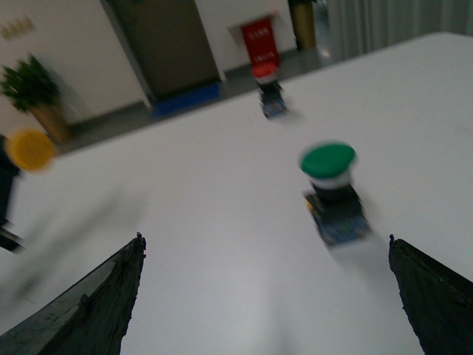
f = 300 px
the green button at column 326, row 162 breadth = 1.4 inches
